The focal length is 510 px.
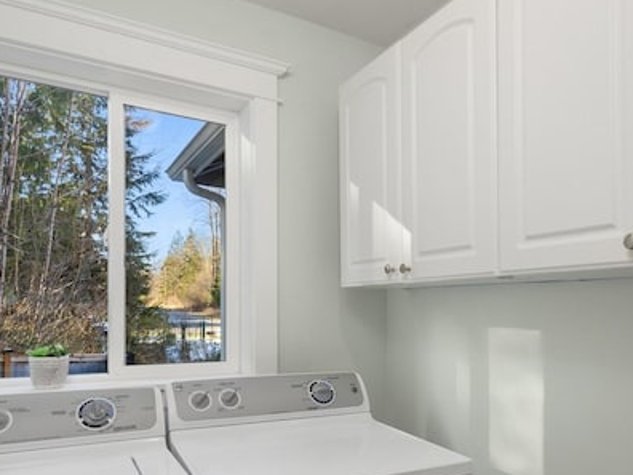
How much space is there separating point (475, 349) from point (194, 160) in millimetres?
1357

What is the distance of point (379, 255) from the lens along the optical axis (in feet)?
5.94

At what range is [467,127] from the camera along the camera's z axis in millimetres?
1462

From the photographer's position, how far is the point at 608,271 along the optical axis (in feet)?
3.80

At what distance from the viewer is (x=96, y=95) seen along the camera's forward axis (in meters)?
1.98

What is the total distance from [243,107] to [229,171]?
269 mm

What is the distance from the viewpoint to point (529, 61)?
1.28m

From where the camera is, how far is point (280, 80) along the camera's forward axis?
2169 millimetres

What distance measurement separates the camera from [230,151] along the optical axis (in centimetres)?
220

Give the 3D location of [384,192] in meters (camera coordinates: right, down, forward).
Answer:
(0.24, -0.15, 1.81)

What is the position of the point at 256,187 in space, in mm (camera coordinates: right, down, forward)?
(-238, -194, 2078)

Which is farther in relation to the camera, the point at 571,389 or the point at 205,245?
the point at 205,245

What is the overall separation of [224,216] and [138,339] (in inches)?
23.8

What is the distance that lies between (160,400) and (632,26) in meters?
1.59

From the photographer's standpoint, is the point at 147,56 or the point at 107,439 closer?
the point at 107,439

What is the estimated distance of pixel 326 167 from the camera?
2.24 m

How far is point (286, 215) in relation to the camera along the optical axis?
213 cm

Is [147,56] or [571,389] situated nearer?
[571,389]

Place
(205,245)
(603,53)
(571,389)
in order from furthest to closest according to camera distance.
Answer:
(205,245)
(571,389)
(603,53)

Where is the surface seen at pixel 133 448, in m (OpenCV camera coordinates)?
(-0.54, 0.63, 1.49)

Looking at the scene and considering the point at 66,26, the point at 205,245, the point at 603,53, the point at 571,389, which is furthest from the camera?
the point at 205,245

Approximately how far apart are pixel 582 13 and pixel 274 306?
4.63 ft

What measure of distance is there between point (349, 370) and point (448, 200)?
3.29ft
